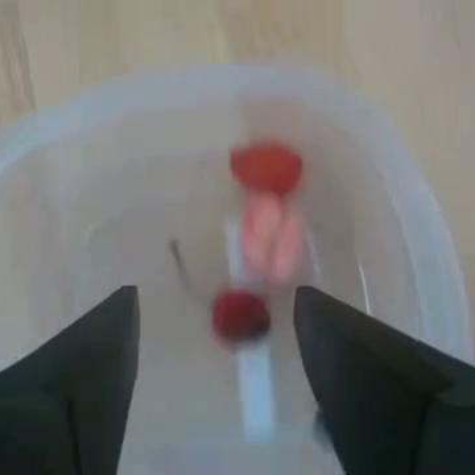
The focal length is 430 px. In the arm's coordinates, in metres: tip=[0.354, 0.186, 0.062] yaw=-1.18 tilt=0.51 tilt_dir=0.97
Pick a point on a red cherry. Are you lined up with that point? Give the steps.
Red cherry: at (240, 310)
Where the gripper would land: (251, 294)
Error right in the picture ~ -0.003 m
Error up in the picture ~ -0.005 m
Picture right, in the arm's axes = (cos(yaw), sin(yaw)) = (cos(-1.18), sin(-1.18)) = (0.381, -0.925)
Picture up, in the arm's axes = (-sin(yaw), cos(yaw)) = (0.925, 0.381)
Move = error right * picture right + error up * picture up = -0.003 * (0.381, -0.925) + (-0.005) * (0.925, 0.381) = (-0.006, 0.001) m
Target = tip + move = (0.354, 0.186) + (-0.006, 0.001) = (0.348, 0.187) m
Distance to move = sqrt((-0.006)**2 + 0.001**2) = 0.006 m
Lined up (within 0.02 m)? 0.006 < 0.02, so yes
